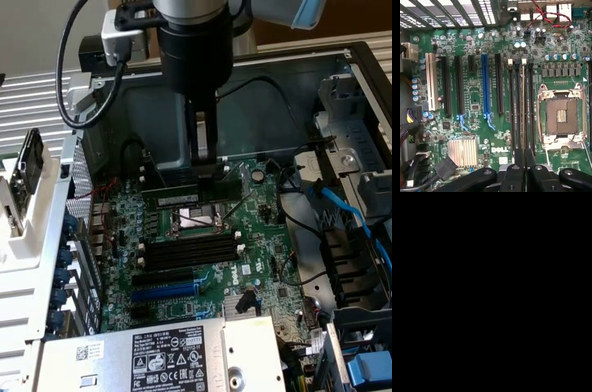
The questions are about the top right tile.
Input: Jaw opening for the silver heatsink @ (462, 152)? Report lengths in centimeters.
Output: 4.5 cm
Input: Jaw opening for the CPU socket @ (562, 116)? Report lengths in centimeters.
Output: 7.7 cm
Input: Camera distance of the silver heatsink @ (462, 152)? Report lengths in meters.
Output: 0.266 m
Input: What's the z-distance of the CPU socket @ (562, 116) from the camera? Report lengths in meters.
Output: 0.270 m
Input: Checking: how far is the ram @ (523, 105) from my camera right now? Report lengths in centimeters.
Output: 25.9 cm
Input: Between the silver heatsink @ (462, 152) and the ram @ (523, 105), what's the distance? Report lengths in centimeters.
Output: 12.0 cm
